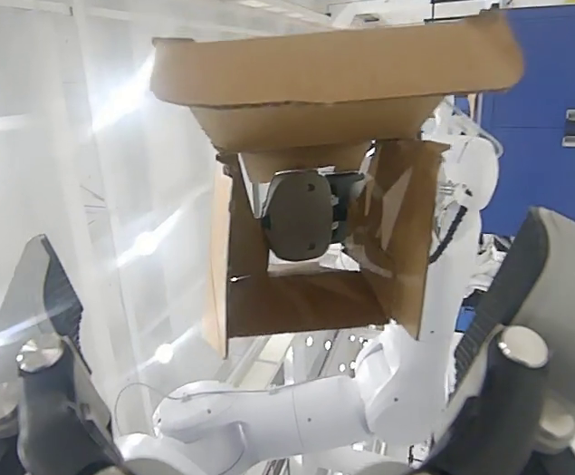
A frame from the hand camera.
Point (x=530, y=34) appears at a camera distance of 44.0 inches.
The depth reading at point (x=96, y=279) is 180.6 inches.
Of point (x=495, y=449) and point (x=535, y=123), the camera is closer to point (x=495, y=449).
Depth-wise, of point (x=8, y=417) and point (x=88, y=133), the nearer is point (x=8, y=417).
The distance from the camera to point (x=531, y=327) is 3.3 inches.
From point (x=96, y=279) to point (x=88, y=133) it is 62.2 inches.
